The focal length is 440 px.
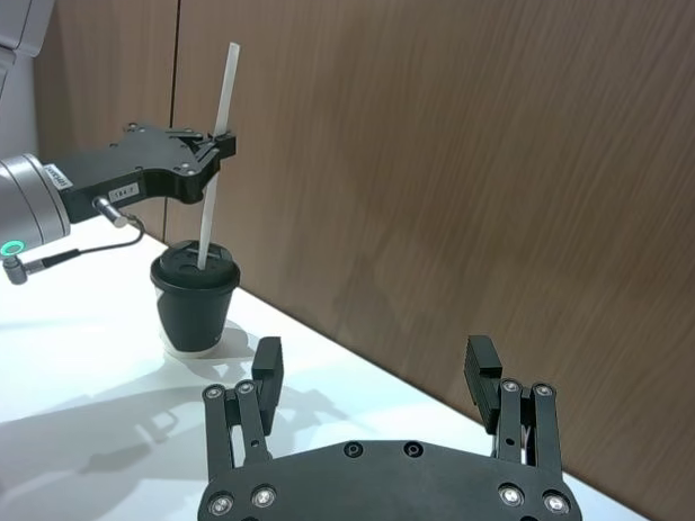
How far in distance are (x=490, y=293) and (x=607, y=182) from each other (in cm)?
14.4

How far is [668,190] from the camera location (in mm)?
343

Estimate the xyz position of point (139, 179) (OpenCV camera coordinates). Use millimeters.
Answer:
(-145, -56, 305)

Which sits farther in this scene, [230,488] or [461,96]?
[461,96]

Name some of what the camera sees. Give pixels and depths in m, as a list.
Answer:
- cup (195,304): 0.429 m
- straw (225,95): 0.345 m

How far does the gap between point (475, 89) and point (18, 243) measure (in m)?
0.37

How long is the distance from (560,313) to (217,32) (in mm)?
501

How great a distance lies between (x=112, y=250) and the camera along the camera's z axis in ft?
2.09

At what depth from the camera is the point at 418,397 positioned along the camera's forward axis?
0.50 metres

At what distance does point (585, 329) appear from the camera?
40.3 centimetres

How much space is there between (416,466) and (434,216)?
0.36 metres

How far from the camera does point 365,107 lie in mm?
459

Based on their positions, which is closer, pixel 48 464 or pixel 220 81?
pixel 48 464

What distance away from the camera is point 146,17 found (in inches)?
23.39

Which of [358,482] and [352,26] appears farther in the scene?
[352,26]

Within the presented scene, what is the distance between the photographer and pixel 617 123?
34.9 centimetres

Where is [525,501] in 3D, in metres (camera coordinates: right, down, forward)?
(0.042, 0.057, 0.103)

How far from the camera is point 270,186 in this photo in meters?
0.55
